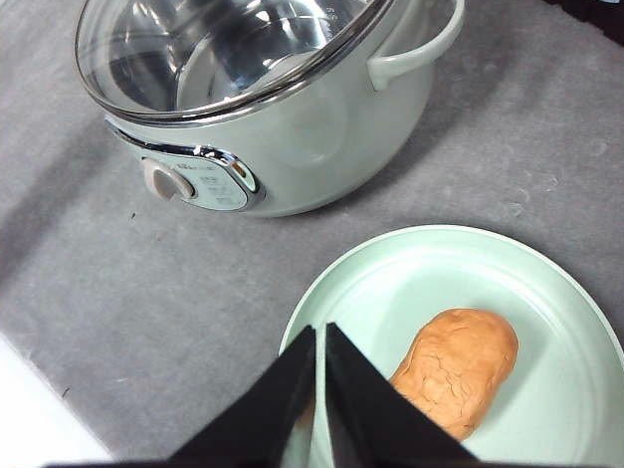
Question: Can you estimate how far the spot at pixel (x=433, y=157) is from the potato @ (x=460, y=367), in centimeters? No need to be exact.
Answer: 18

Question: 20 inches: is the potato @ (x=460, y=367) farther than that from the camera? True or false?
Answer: false

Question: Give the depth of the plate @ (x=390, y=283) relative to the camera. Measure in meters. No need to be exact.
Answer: 0.31

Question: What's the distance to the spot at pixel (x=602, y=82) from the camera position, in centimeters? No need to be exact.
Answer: 34

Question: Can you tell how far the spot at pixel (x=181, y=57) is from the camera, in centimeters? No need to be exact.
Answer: 41

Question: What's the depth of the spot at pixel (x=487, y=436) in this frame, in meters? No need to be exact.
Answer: 0.26

